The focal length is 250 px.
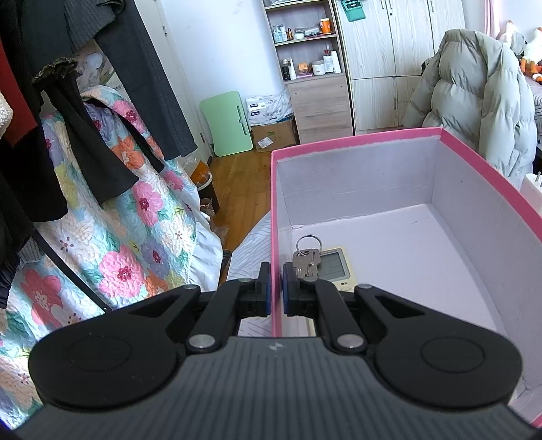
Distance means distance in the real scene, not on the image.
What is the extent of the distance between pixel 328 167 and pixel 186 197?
0.957 m

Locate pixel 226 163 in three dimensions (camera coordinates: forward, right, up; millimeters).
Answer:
(2293, -433, 426)

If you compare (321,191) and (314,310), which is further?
(321,191)

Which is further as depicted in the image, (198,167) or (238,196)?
(238,196)

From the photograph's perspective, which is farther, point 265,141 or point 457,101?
point 265,141

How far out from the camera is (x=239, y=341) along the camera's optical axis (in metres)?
0.060

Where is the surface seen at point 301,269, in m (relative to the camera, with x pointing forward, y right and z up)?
(0.243, 0.028, -0.059)

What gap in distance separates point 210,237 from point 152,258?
1.120 feet

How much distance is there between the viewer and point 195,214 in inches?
43.95

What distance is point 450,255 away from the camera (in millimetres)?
231

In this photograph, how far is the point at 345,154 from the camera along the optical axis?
0.260m

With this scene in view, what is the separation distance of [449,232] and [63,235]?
0.762m

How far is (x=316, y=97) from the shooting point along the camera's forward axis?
70.78 inches

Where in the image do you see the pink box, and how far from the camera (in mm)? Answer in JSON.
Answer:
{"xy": [358, 140], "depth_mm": 250}

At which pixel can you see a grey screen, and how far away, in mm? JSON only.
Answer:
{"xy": [335, 267], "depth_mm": 244}

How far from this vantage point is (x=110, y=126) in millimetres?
720

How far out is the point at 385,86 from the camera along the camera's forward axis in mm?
1653

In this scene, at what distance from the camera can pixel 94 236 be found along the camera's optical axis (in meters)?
0.527

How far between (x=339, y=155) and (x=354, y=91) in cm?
177.3
